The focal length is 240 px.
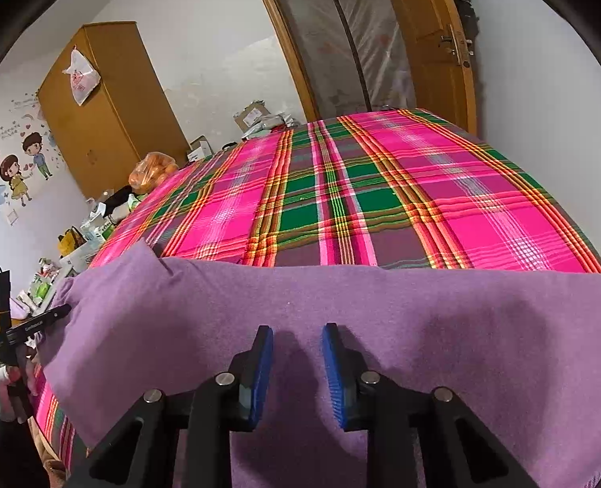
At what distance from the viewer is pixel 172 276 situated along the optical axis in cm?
19.4

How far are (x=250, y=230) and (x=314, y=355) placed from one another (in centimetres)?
15.4

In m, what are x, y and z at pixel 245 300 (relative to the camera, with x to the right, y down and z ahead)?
(-0.036, 0.037, 0.152)

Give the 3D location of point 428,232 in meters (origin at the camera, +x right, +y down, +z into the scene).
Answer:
(0.097, -0.011, 0.166)

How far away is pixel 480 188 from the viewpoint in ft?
0.62

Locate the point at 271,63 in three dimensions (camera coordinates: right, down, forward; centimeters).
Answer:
(-18.9, -121.2, 127.7)

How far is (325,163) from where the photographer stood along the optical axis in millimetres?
323

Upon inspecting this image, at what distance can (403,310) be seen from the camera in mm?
113

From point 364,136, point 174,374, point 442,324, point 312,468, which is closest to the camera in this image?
point 312,468

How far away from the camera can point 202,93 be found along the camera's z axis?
4.720ft

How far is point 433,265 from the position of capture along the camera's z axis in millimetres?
142

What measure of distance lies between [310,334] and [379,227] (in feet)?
0.35

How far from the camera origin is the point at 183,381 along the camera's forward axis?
0.390 feet

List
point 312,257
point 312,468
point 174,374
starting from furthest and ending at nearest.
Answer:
1. point 312,257
2. point 174,374
3. point 312,468

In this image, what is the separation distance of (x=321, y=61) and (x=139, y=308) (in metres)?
1.92

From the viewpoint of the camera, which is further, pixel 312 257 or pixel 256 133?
pixel 256 133

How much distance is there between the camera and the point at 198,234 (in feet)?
0.88

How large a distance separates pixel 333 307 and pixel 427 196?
0.487 feet

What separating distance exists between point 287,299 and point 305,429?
77mm

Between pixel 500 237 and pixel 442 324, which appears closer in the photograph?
pixel 442 324

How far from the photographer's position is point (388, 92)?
4.993 feet

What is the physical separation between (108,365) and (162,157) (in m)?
1.27

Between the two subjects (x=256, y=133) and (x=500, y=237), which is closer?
(x=500, y=237)
